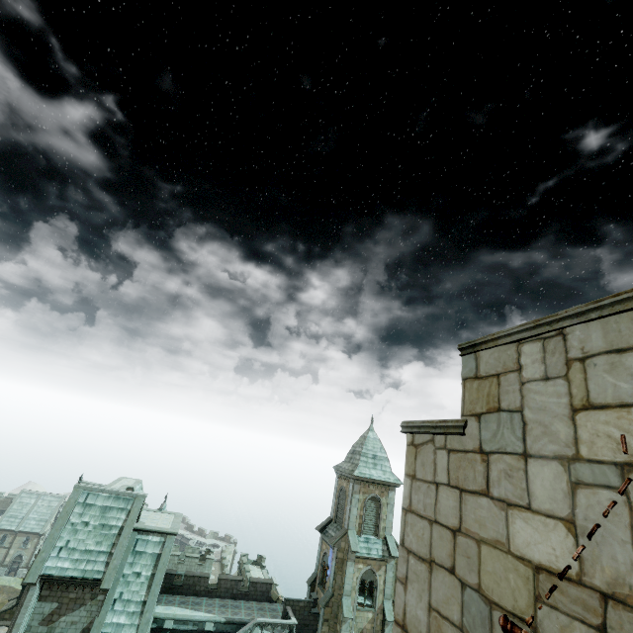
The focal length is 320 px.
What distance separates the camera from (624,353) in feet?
6.89

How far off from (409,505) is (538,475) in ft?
5.58

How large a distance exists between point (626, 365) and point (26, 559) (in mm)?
97468

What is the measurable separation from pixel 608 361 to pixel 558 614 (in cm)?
167

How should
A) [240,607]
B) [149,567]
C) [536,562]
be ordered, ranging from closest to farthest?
[536,562] → [149,567] → [240,607]

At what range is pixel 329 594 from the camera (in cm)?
2872

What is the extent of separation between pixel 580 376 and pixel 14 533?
97210 millimetres

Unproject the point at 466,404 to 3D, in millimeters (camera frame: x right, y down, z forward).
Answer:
(1550, 905, 3273)

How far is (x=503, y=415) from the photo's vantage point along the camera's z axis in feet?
9.25

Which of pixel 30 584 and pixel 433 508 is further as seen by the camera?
pixel 30 584

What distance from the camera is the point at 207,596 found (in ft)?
99.5

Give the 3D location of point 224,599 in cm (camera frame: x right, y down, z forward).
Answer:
(-893, 2735, 3055)

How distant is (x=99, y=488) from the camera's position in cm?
2645

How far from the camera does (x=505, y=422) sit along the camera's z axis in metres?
2.78

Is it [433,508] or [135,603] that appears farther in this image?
[135,603]

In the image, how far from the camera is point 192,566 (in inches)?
1769

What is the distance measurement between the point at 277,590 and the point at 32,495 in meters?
63.3

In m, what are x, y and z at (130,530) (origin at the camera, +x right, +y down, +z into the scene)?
(-14.97, 17.19, 25.41)

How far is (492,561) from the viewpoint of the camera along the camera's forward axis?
2.54 m

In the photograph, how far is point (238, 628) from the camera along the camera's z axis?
89.8ft

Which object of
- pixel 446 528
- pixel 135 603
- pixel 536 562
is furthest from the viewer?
pixel 135 603

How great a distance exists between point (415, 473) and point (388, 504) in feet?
113

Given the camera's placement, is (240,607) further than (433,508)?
Yes
